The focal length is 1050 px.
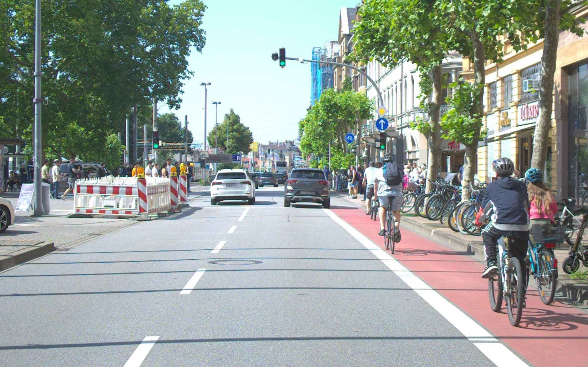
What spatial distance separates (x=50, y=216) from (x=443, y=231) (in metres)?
12.9

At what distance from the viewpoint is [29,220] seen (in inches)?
1156

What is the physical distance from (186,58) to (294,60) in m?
15.5

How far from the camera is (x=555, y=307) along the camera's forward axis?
38.6 feet

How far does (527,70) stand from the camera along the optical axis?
129 ft

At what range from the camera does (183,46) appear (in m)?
64.7

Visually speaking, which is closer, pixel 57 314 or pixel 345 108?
pixel 57 314

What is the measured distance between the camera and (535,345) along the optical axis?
9.13 metres

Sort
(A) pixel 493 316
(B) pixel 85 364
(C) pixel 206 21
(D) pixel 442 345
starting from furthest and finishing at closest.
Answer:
(C) pixel 206 21 → (A) pixel 493 316 → (D) pixel 442 345 → (B) pixel 85 364

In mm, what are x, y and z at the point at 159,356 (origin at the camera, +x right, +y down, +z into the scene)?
(-1058, 1398, 8347)

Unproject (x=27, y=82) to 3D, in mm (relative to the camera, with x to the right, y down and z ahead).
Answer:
(-16206, -5921, 64177)

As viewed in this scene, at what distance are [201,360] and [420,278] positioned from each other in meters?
6.72

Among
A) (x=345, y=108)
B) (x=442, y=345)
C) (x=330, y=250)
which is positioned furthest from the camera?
(x=345, y=108)

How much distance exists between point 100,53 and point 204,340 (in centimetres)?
5002

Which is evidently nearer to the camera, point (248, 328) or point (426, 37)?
point (248, 328)

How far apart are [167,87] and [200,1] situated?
5.39m

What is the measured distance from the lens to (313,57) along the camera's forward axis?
47.2m

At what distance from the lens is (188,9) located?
201 feet

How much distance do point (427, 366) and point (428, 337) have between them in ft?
5.00

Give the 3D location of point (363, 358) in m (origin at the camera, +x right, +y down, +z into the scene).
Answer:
(0.56, 1.42, 8.34)

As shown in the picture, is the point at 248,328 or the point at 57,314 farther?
the point at 57,314

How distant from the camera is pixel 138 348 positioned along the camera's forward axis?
8713 millimetres

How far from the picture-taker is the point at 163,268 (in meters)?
15.4
